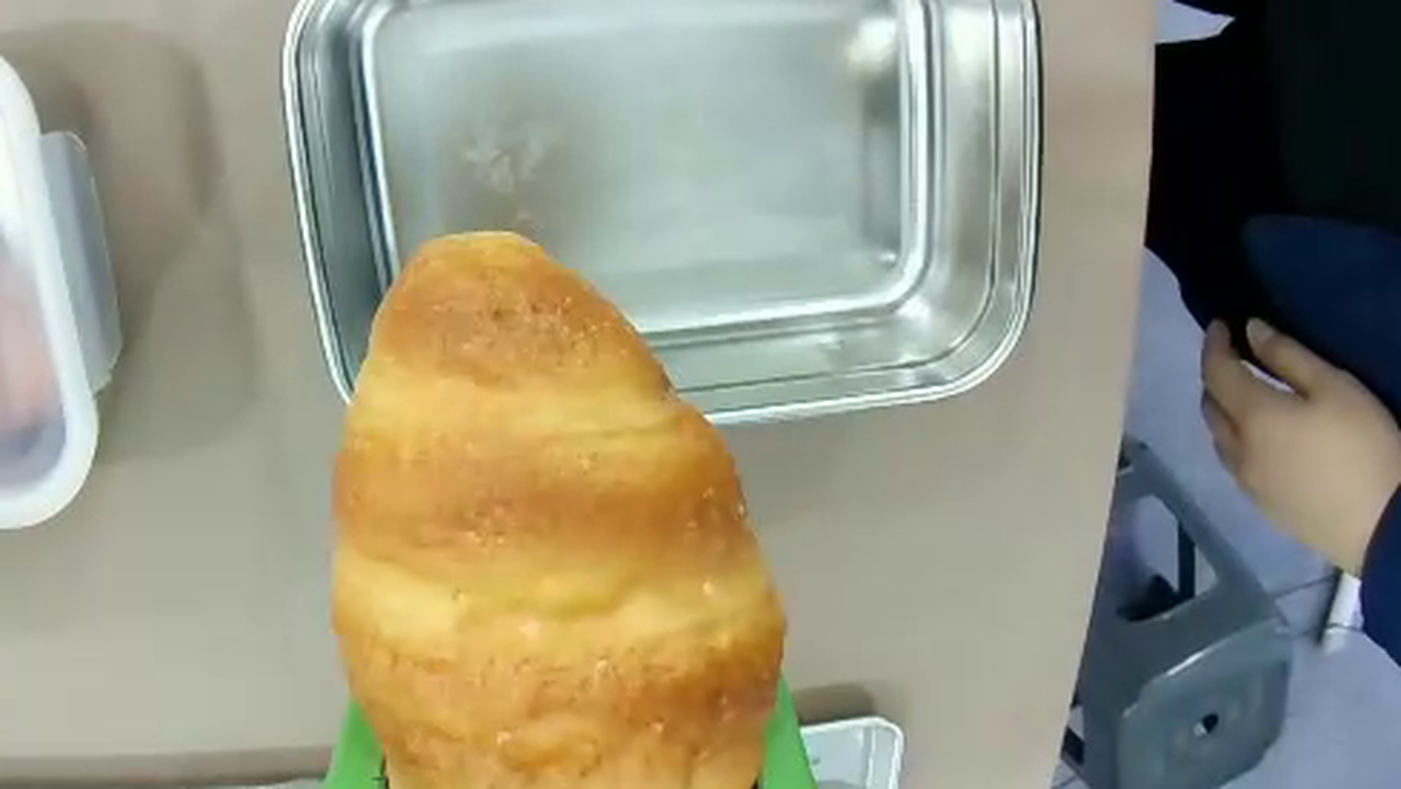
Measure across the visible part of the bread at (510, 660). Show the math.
Actual size ≈ 4.8 cm
Opposite edges: (359, 694), (775, 603)
Size in pixels = √((775 - 359)² + (694 - 603)²) = 426 px
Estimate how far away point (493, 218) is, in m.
0.294
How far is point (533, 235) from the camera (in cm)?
29.6
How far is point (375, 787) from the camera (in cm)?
11.3
